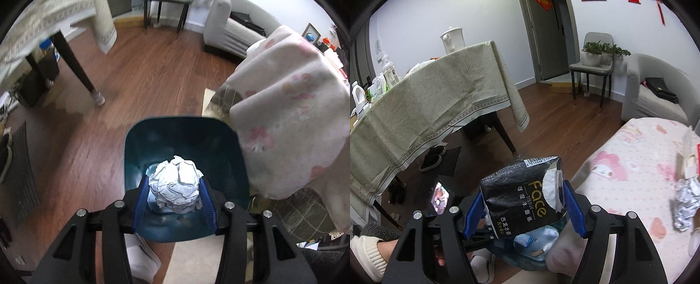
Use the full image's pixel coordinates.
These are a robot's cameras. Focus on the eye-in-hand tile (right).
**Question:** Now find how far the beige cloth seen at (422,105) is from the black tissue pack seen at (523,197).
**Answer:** Estimated: 0.447 m.

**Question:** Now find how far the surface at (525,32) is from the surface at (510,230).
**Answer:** Estimated: 2.355 m.

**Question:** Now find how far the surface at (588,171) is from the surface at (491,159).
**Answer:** Estimated: 0.859 m.

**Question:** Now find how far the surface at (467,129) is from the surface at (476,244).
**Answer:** Estimated: 1.107 m.

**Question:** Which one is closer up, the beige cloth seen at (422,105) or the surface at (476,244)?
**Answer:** The nearer one is the surface at (476,244).

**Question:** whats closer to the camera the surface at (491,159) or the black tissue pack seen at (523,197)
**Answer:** The black tissue pack seen at (523,197) is the nearer one.

